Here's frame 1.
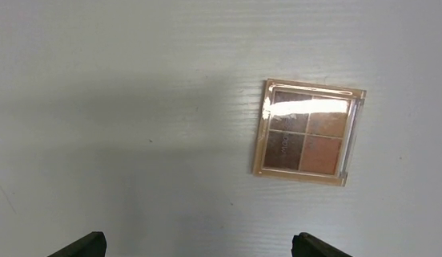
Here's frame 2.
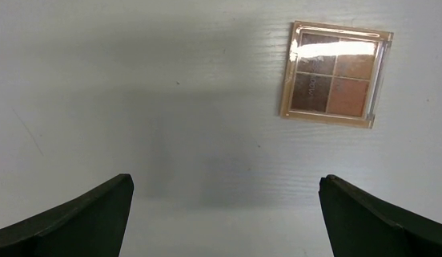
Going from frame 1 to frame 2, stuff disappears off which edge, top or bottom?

Top.

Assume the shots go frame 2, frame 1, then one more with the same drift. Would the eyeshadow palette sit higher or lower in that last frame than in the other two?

Lower.

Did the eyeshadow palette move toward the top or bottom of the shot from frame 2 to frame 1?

Bottom.

